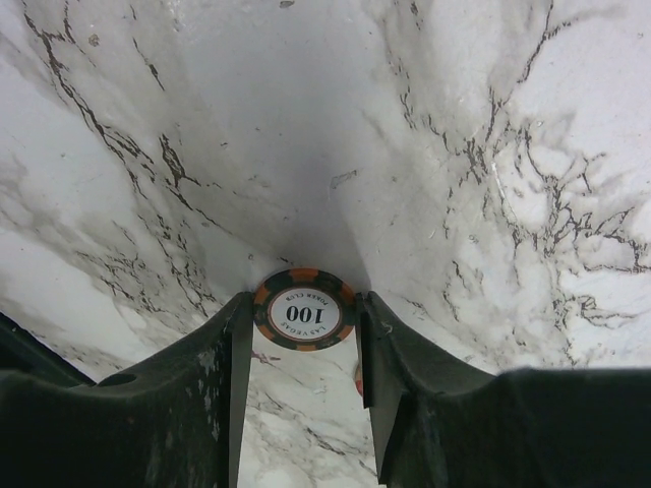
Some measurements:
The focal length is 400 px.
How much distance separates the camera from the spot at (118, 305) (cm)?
15.3 centimeters
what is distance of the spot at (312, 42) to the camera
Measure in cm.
10.3 centimeters
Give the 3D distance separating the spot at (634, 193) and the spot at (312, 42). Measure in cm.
11.1 centimeters
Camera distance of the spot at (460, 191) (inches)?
5.0 inches
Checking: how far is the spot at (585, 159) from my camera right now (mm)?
120 millimeters
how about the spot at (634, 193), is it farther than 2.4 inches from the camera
Yep
